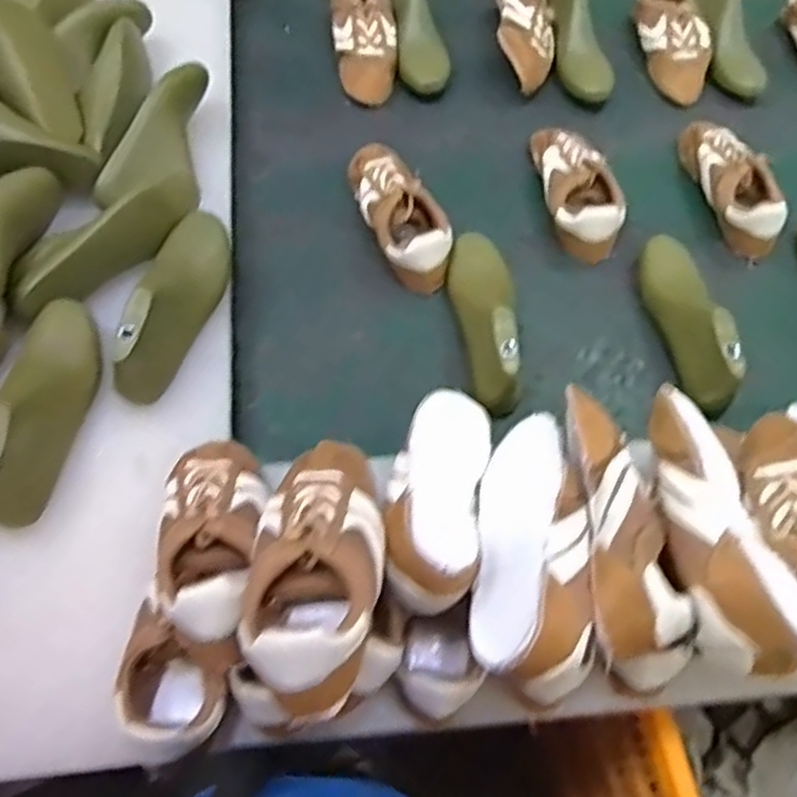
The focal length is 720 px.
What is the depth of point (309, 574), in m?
0.484
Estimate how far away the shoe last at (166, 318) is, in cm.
71.1
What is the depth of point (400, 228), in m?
0.834
